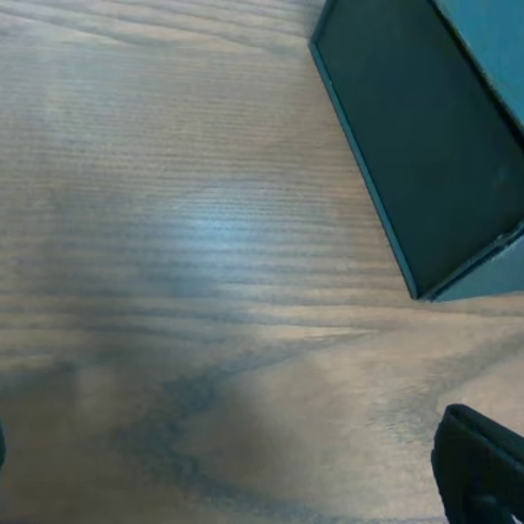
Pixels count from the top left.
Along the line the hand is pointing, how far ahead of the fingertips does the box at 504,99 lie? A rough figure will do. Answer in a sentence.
Projected onto the approach axis, the distance from the fingertips to the box at 504,99 comes to 10 centimetres.

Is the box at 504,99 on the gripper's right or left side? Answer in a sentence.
From the hand's current position, the box at 504,99 is to the right.

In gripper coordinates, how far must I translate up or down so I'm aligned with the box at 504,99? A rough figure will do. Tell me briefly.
Shift 5 centimetres up.

